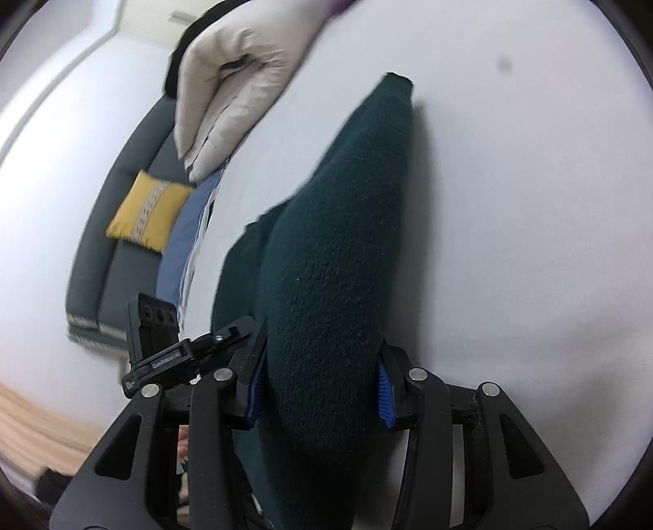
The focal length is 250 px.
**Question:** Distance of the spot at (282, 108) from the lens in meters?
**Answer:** 0.491

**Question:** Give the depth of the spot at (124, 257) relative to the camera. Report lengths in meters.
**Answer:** 0.985

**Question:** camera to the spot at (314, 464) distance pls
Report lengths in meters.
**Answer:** 0.075

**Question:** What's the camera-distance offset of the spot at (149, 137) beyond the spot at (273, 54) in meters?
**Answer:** 0.689

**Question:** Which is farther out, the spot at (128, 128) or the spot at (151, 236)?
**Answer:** spot at (128, 128)

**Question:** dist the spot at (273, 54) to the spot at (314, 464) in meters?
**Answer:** 0.732

